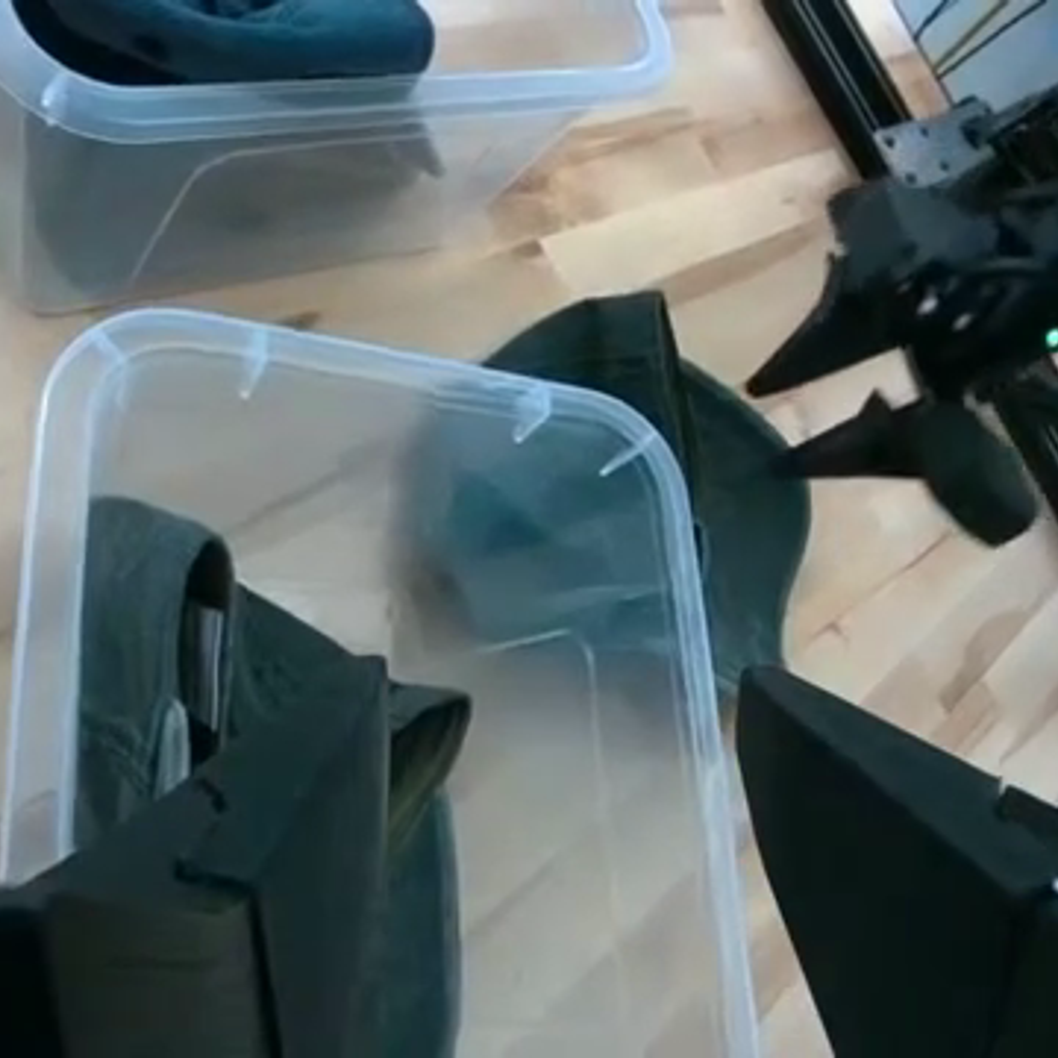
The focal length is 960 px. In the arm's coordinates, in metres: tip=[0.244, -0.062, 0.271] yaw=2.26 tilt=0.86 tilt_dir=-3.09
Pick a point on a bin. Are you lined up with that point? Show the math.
Bin: at (183, 186)
Spot straight below the gripper: (71, 795)
Error right in the image ≈ -0.003 m
Error up in the image ≈ 0.197 m
Image right, in the arm's axes = (cos(yaw), sin(yaw)) = (cos(2.26), sin(2.26)) = (-0.636, 0.772)
Image up, in the arm's axes = (-sin(yaw), cos(yaw)) = (-0.772, -0.636)
Move = error right · image right + error up · image up = -0.003 · (-0.636, 0.772) + 0.197 · (-0.772, -0.636) = (-0.150, -0.128) m
Target = tip + move = (0.244, -0.062) + (-0.150, -0.128) = (0.094, -0.190) m
Length of the move = √((-0.150)² + (-0.128)²) = 0.197 m
Lined up (within 0.02 m)? 0.197 ≥ 0.02, so no
